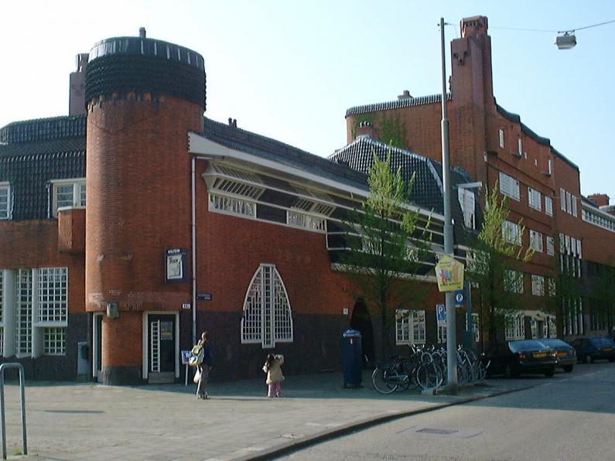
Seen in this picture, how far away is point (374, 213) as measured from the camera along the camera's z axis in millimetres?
28237

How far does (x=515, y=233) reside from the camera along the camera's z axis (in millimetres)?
53544

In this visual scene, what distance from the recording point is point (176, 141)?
83.0ft

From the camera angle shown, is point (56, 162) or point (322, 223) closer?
point (56, 162)

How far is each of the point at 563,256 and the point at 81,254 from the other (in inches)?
1880

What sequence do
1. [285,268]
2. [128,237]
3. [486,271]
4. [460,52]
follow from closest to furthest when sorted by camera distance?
[128,237] < [285,268] < [486,271] < [460,52]

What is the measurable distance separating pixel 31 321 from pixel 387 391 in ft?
40.1

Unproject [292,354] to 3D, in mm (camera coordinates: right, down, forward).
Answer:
(-501, 4217, 29874)

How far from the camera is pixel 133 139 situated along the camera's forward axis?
973 inches

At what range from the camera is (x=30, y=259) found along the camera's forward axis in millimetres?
27583

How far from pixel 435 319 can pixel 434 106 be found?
1481 cm

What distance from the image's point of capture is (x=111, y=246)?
2440cm

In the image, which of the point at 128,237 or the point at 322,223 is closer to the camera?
the point at 128,237

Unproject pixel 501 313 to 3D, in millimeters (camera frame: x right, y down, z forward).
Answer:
(8313, 3563, 37966)

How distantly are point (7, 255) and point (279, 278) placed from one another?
8868mm

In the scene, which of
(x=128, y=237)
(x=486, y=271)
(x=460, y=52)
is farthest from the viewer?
(x=460, y=52)

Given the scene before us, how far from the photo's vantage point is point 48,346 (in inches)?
1084

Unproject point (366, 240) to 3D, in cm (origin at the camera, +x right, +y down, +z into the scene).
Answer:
(186, 33, 2790)

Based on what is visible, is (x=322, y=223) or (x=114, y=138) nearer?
(x=114, y=138)

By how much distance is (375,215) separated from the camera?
28191 mm

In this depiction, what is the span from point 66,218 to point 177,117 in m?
4.64

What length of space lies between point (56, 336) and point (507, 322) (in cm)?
2027

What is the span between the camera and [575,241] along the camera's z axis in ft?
232
